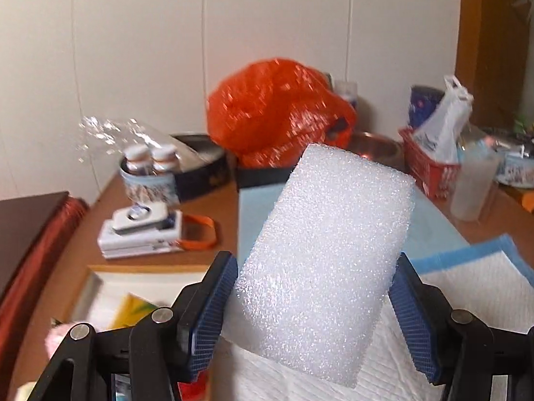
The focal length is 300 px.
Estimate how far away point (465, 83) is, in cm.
82.8
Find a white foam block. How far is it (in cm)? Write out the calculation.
Position in the image: (315, 278)
Edges: (258, 238), (389, 284)
Size in pixels = √((389 - 258)² + (284 - 238)²) = 139 px
Actual size ≈ 5.0 cm
Distance = focal length × actual size / size in pixels = 300 × 5.0 / 139 = 10.8 cm
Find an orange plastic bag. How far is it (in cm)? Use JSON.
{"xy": [266, 111], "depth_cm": 56.6}
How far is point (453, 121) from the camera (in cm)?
59.5
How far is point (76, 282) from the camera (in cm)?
34.6
